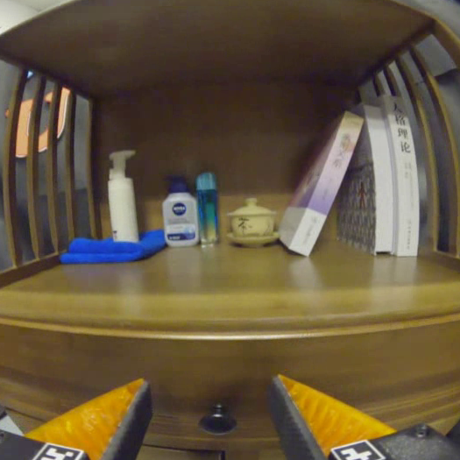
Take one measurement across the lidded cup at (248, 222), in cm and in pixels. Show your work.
Physical size ≈ 7.8 cm
Edge pixels: (227, 224), (276, 220)
Size in pixels = √((276 − 227)² + (224 − 220)²) = 49 px
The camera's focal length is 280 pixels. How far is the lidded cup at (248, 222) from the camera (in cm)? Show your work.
Depth = focal length × physical size / size in pixels = 280 × 7.8 / 49 = 44.6 cm
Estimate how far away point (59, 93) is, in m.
0.324
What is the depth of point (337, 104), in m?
0.411
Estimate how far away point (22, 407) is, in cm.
20.7
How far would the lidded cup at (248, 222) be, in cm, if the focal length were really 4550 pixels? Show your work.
Depth = focal length × physical size / size in pixels = 4550 × 7.8 / 49 = 724.3 cm
